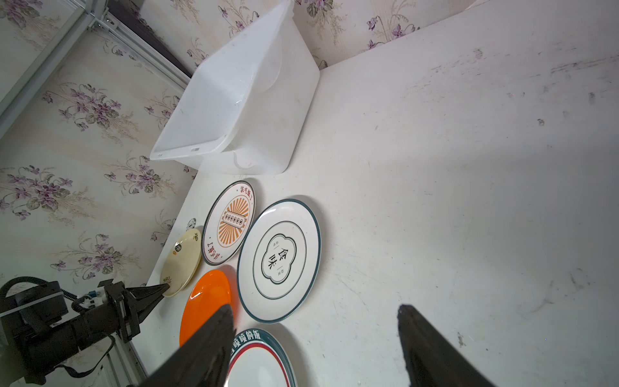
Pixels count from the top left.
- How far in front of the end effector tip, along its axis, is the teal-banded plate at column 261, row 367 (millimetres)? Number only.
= 107
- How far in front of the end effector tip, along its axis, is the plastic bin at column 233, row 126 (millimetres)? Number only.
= 263
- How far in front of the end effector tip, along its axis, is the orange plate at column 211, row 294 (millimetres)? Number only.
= 234
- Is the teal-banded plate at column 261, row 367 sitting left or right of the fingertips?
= left
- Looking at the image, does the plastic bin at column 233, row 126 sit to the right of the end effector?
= no
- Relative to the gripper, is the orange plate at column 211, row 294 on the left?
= yes
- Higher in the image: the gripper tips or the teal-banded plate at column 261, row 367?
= the gripper tips
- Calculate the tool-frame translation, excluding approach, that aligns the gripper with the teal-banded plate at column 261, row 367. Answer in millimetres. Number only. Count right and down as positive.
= (-72, 256)
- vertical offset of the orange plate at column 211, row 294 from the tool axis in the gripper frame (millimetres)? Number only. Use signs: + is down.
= 272
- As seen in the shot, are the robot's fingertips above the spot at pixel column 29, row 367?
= yes
